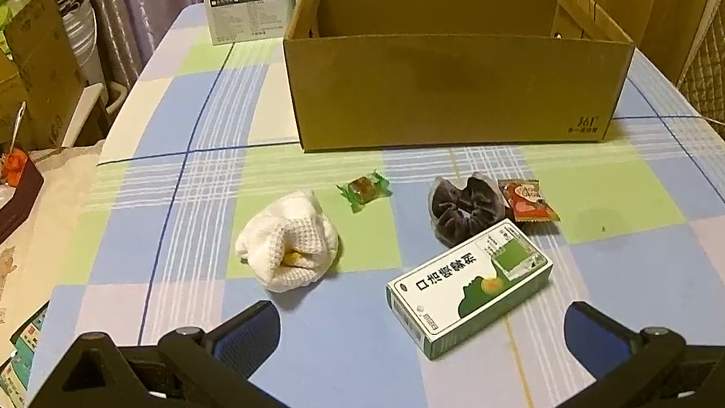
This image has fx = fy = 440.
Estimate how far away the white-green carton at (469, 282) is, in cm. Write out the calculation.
Real span ≈ 6.2 cm
Edges: (449, 250), (493, 321)
Span in the image = √((493 − 449)² + (321 − 250)²) = 84 px
Distance from the camera = focal length × real span ÷ span in the image = 440 × 6.2 ÷ 84 = 32.5 cm
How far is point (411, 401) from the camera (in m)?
0.27
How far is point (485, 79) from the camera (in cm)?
39.8
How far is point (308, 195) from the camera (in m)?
0.36
